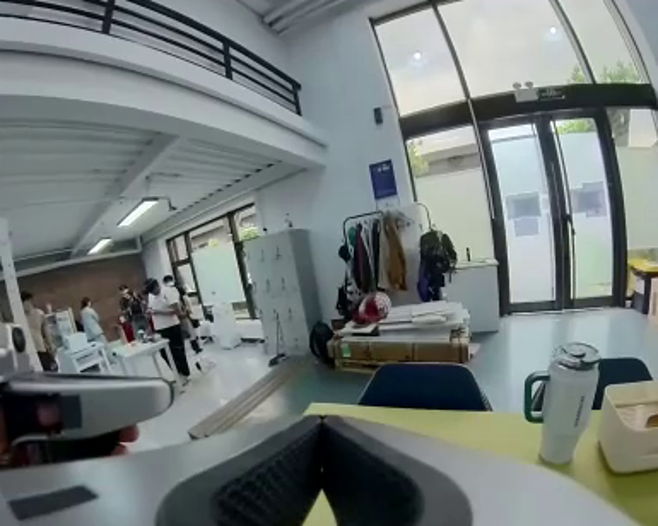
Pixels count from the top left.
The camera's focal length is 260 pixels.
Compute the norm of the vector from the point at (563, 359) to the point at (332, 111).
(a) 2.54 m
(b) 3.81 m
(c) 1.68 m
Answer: (b) 3.81 m
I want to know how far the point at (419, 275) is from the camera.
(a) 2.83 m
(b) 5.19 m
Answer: (a) 2.83 m
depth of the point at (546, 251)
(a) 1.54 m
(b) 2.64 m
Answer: (b) 2.64 m
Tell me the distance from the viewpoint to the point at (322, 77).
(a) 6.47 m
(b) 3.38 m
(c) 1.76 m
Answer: (b) 3.38 m
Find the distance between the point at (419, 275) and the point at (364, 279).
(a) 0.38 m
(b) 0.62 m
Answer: (b) 0.62 m
